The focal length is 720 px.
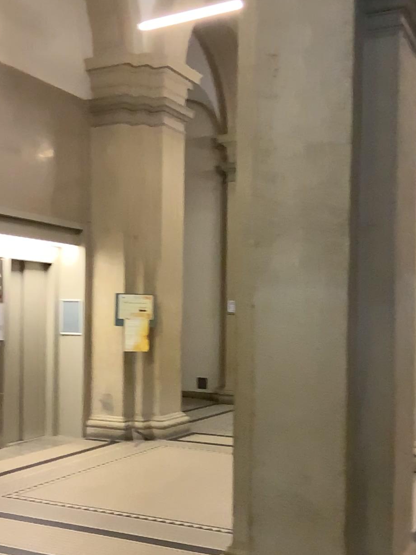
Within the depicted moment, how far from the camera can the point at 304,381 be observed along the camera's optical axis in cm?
362

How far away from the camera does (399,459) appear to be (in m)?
3.63

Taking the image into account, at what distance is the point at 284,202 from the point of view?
12.3 ft

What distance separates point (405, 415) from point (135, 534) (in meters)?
2.21

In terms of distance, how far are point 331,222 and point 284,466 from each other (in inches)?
49.8

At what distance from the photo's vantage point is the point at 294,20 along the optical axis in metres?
3.76

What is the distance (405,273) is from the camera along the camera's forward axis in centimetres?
365

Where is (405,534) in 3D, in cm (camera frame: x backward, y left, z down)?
(-370, -104, 134)

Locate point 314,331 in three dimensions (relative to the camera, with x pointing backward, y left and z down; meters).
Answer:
(-3.61, -0.54, 0.27)

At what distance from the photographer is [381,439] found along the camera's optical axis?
3615 millimetres

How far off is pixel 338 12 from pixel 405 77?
0.48 metres

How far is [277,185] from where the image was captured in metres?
3.76

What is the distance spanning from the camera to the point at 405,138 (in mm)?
3719

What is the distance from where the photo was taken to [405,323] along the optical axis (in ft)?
11.9

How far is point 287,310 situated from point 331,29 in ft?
4.65

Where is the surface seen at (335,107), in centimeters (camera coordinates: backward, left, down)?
(-363, -63, -84)
